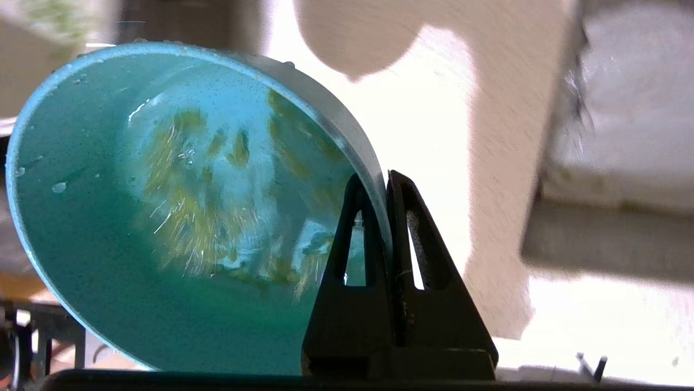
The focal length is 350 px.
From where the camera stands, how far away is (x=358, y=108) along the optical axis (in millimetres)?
355

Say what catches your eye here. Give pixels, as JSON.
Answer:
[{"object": "bowl", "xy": [109, 244]}]
